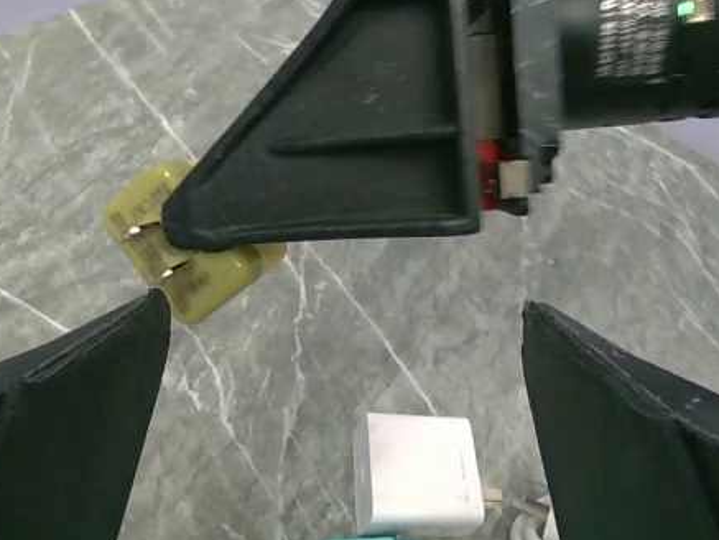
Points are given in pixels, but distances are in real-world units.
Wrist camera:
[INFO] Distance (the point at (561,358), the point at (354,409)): 25.1 cm
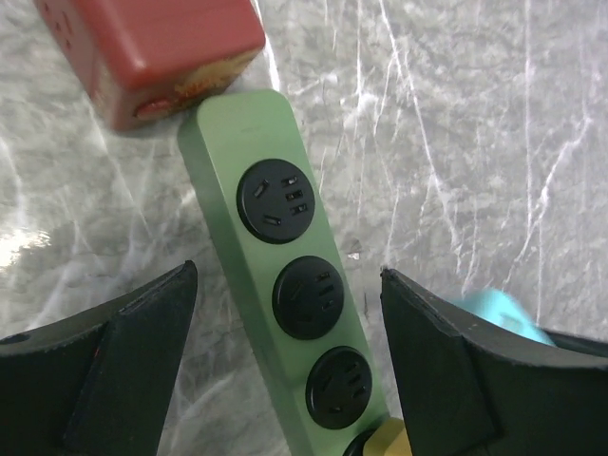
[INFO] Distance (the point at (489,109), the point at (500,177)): 5.6 cm
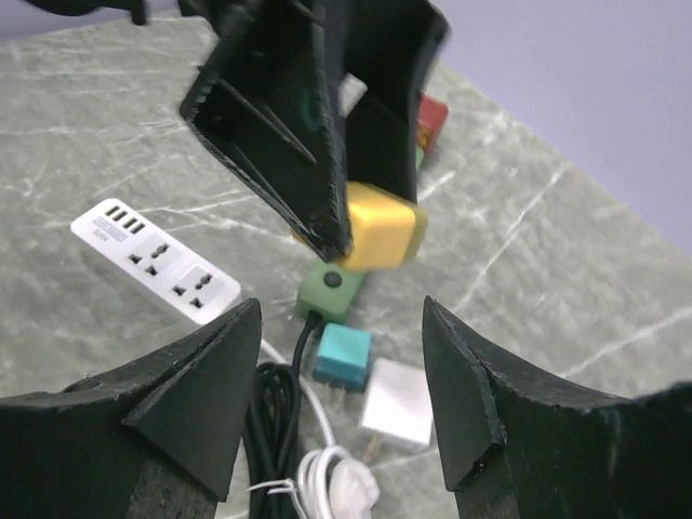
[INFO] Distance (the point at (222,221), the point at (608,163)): 48.7 cm
